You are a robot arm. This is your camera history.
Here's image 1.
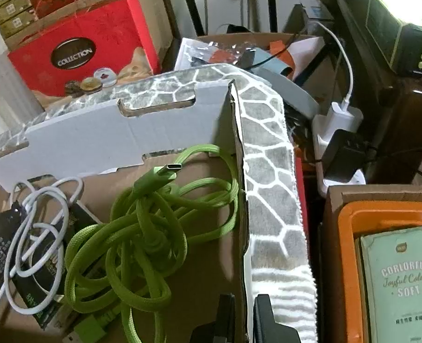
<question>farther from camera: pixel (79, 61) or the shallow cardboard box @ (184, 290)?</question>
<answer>pixel (79, 61)</answer>
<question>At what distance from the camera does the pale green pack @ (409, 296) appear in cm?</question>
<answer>17.4</answer>
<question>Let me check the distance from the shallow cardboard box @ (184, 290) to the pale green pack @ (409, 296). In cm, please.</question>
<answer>18.2</answer>
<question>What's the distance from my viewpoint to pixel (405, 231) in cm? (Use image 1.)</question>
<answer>21.3</answer>
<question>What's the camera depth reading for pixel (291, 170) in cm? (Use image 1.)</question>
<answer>21.5</answer>
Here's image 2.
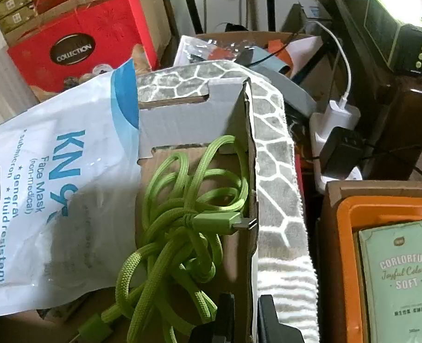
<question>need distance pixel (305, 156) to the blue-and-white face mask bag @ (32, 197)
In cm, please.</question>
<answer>41.3</answer>
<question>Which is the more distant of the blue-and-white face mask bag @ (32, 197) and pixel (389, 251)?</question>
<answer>pixel (389, 251)</answer>
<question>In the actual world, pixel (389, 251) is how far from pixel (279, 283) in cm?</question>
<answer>13.0</answer>
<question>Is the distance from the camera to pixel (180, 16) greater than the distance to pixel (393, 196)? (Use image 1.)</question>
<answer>Yes.</answer>
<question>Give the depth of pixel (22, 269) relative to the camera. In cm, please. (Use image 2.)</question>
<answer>12.5</answer>
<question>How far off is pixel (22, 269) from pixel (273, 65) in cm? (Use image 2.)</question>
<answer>58.4</answer>
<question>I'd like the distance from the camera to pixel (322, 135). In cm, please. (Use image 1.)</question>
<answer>43.9</answer>
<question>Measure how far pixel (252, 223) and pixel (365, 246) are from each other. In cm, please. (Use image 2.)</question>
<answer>17.2</answer>
